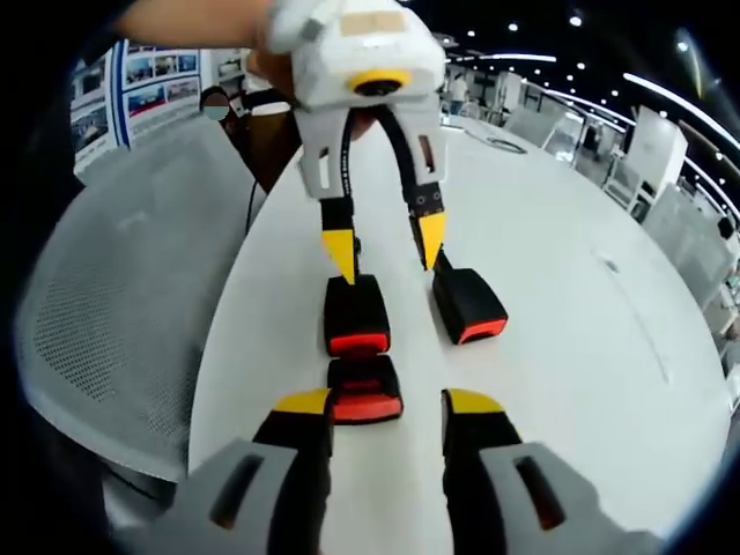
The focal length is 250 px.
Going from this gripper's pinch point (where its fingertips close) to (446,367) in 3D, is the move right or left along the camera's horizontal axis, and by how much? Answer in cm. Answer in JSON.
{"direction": "right", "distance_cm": 5.2}

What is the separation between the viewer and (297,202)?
36.9 centimetres

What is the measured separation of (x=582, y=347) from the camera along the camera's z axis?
0.650ft

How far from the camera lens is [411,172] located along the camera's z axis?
0.154m

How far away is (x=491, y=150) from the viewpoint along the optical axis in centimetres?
70.8

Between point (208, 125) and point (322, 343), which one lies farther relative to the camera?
point (208, 125)

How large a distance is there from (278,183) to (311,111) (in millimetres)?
361

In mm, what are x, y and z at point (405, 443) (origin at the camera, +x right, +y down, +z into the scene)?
(19, 115, 148)

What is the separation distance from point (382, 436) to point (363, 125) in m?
0.228

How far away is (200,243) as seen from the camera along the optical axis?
239mm

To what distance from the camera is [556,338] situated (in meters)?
0.208

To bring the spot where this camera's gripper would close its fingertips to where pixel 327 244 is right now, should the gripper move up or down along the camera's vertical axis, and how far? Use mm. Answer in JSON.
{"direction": "up", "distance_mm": 89}

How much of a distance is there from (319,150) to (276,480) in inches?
6.53

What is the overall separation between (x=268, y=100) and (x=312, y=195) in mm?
1194

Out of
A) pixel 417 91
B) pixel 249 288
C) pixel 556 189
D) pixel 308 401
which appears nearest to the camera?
pixel 308 401

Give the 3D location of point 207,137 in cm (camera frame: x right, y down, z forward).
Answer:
(-26.0, -22.2, 25.3)

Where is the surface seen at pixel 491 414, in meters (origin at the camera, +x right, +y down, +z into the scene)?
(0.043, 0.050, 0.077)

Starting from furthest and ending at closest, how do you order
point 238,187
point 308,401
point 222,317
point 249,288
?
point 238,187 → point 249,288 → point 222,317 → point 308,401

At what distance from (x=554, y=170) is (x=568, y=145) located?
5.046 metres

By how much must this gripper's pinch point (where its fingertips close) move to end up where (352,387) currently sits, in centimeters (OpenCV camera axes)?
(-2.2, 0.7, 2.4)

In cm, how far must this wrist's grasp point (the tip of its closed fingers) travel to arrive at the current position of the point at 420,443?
6.4

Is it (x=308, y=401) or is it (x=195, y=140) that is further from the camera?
(x=195, y=140)

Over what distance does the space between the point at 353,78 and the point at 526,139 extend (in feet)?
5.327

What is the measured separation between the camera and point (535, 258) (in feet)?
0.978

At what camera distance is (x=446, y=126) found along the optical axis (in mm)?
923

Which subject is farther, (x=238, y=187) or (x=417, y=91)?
(x=238, y=187)

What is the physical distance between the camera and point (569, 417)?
0.148 m
